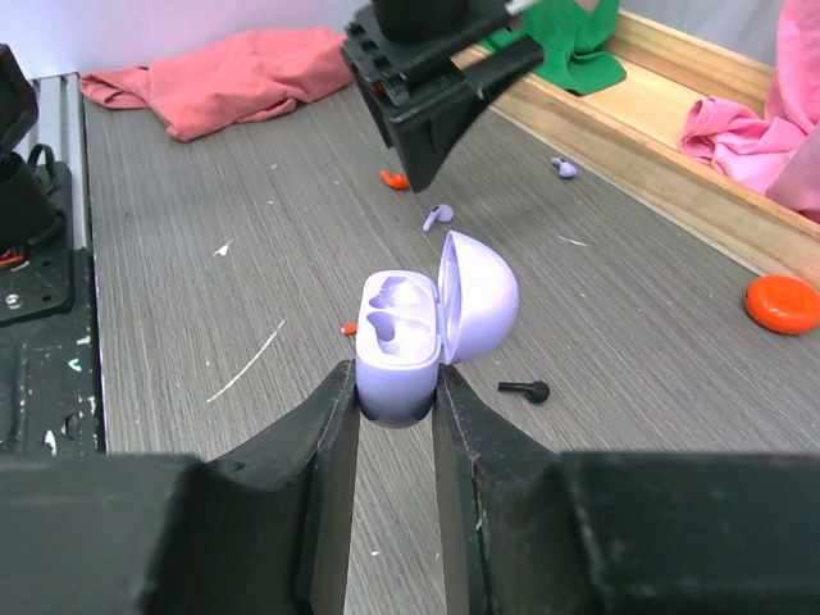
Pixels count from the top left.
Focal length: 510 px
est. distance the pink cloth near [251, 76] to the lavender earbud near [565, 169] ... 34.0 centimeters
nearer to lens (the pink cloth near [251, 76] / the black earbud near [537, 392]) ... the black earbud
